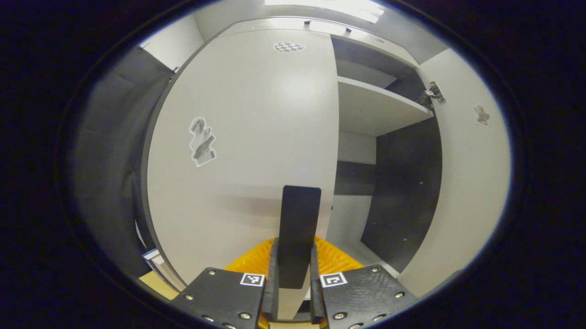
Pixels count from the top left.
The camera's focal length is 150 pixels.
> Let me know the depth of the spot at (x=379, y=84).
From the viewpoint of this photo, the spot at (x=379, y=84) is 32.2 centimeters away.
> Let me know the depth of the spot at (x=274, y=74).
From the viewpoint of this photo, the spot at (x=274, y=74) is 14.5 centimeters away.
> Let me know the depth of the spot at (x=321, y=117).
From the viewpoint of this photo, the spot at (x=321, y=117) is 14.4 centimeters away.
> Let me know the depth of the spot at (x=255, y=165).
From the viewpoint of this photo, the spot at (x=255, y=165) is 13.7 centimeters away.
> Let me know the depth of the spot at (x=239, y=77).
From the viewpoint of this photo, the spot at (x=239, y=77) is 14.3 centimeters away.
> Let me know the depth of the spot at (x=281, y=70).
From the viewpoint of this photo, the spot at (x=281, y=70) is 14.6 centimeters away.
> quick q: the spot at (x=224, y=121) under 8.6 centimeters from the cam? Reply YES or NO.
NO
